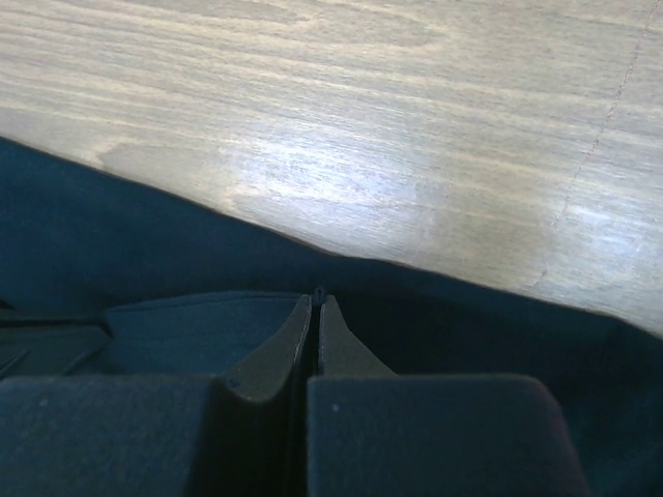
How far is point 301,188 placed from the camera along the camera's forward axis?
8.07 inches

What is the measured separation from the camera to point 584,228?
16.0 centimetres

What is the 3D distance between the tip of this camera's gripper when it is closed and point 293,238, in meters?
0.07

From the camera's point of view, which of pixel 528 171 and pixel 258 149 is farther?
pixel 258 149

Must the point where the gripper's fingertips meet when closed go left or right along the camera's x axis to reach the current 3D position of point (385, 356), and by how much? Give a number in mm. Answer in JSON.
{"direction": "right", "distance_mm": 30}

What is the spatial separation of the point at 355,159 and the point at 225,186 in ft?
0.25

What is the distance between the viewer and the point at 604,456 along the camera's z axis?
0.16 metres

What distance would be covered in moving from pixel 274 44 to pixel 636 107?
16.1cm

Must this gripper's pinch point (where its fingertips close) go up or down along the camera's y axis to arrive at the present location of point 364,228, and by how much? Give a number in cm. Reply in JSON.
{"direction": "up", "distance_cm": 3.0}

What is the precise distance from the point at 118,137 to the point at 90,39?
65mm

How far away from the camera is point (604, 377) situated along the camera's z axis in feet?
0.52

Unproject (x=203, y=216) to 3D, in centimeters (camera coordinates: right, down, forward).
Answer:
(-7.2, -1.9, 22.6)

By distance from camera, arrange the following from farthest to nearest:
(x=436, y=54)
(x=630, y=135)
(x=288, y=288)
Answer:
(x=288, y=288)
(x=436, y=54)
(x=630, y=135)

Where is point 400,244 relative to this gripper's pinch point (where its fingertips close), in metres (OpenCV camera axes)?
(0.036, -0.022, 0.039)

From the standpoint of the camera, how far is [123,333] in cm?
24.2

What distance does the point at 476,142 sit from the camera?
0.17 m

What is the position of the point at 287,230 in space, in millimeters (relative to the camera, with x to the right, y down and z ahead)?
(-24, -11, 210)

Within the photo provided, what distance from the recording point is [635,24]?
0.15m

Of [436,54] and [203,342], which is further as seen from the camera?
[203,342]

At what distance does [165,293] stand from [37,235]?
0.381 ft

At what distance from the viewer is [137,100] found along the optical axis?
0.791 ft

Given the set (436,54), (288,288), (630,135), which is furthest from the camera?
(288,288)

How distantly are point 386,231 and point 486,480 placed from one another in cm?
16.4

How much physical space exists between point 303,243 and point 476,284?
85 mm

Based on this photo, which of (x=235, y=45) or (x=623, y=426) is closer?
(x=623, y=426)

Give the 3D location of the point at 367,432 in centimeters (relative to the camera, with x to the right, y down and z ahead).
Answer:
(0.3, 1.4, 3.1)

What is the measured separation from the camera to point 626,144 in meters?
0.15
